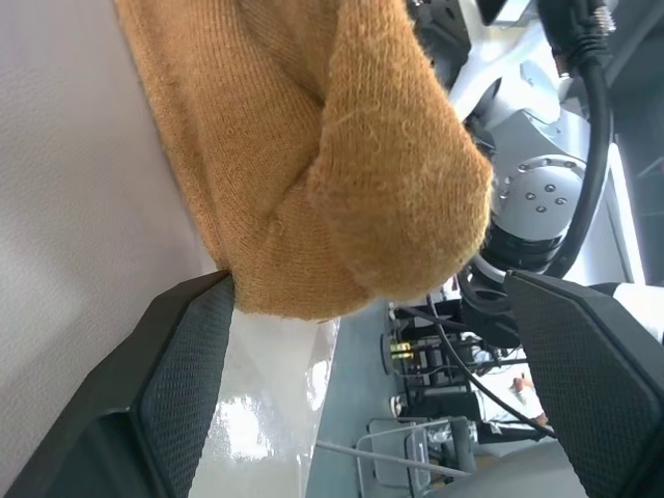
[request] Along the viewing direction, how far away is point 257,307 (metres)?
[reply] Its depth is about 0.100 metres.
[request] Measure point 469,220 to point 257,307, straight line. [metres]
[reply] About 0.054 metres, straight-line.
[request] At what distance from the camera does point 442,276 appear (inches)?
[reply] Roughly 3.1 inches.
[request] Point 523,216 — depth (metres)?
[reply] Approximately 0.242 metres.
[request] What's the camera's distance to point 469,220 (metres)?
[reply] Close to 0.072 metres.
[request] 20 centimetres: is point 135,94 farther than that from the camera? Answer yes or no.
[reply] No.
